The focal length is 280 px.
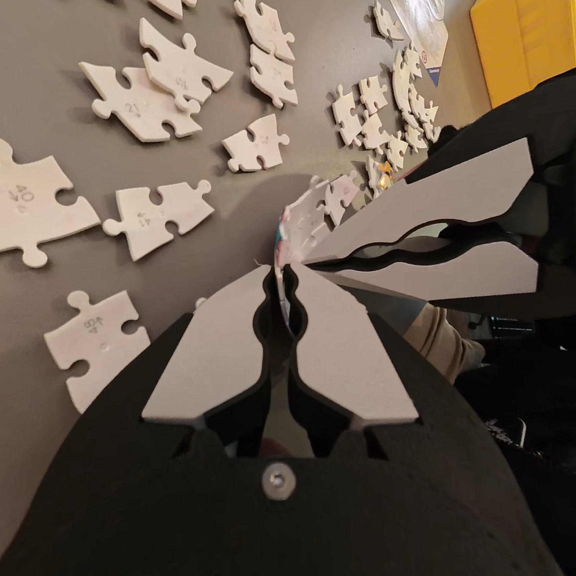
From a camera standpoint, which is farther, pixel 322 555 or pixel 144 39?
pixel 144 39

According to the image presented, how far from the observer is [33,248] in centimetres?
8.2

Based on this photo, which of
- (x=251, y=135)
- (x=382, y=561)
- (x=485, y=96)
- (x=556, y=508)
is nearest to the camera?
(x=382, y=561)

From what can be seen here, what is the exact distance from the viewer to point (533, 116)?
99 mm

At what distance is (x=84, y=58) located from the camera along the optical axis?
0.311 feet

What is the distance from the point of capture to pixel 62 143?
8.9 cm

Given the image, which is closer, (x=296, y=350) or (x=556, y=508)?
(x=296, y=350)

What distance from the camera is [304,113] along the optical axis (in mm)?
171

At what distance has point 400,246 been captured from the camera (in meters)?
0.172

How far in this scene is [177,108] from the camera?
11.4 centimetres

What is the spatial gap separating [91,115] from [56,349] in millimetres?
80

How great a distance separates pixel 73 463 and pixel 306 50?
0.741 ft

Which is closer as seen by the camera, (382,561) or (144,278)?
(382,561)

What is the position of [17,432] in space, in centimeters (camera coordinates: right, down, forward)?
(-8.0, 4.3, 7.9)

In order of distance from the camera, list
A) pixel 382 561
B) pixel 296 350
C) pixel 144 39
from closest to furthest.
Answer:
pixel 382 561, pixel 296 350, pixel 144 39

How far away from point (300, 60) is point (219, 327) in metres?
0.174

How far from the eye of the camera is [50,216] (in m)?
0.085

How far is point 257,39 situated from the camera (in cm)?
14.2

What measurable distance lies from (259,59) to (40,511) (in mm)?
189

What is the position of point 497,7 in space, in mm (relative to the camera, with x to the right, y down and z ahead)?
(298, -401, 406)

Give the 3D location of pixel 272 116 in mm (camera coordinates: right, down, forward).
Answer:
(-9, -90, 146)

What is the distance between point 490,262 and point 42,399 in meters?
0.172

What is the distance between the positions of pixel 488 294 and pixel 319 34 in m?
0.191
